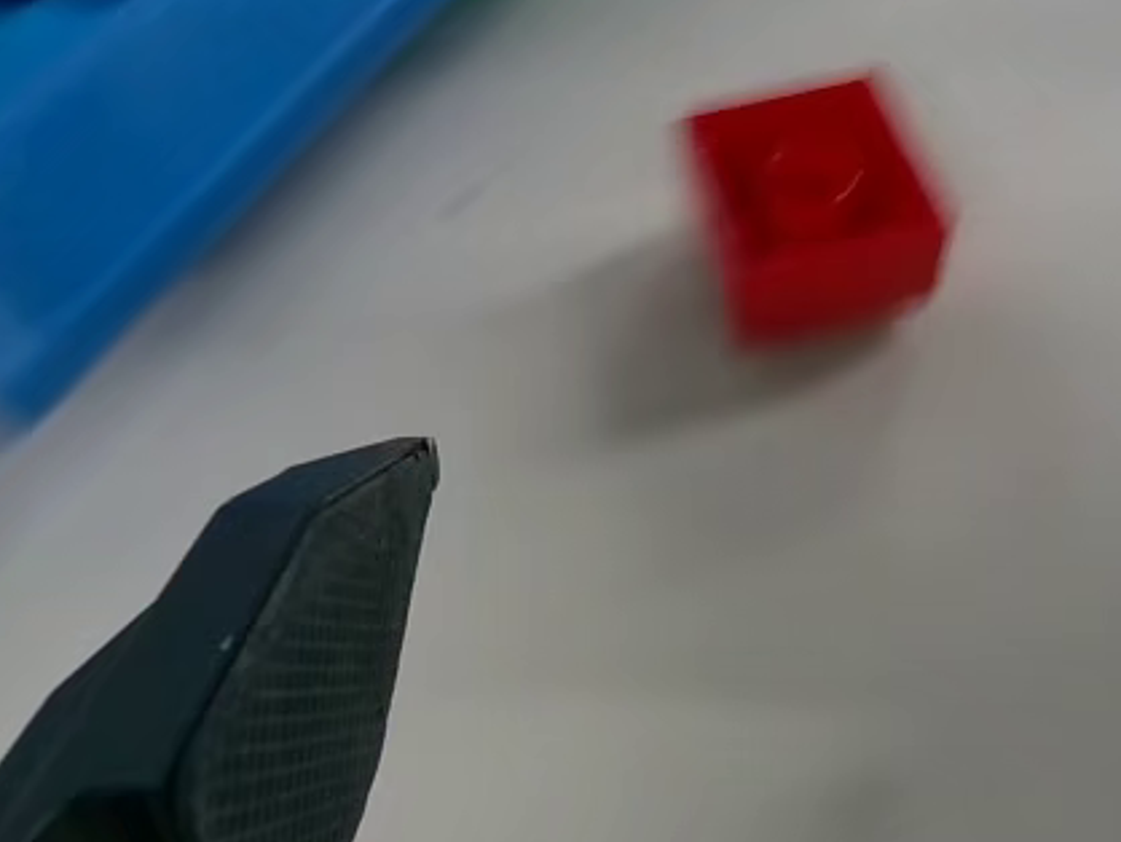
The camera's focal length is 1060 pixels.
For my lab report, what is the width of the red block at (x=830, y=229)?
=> 0.034 m wide.
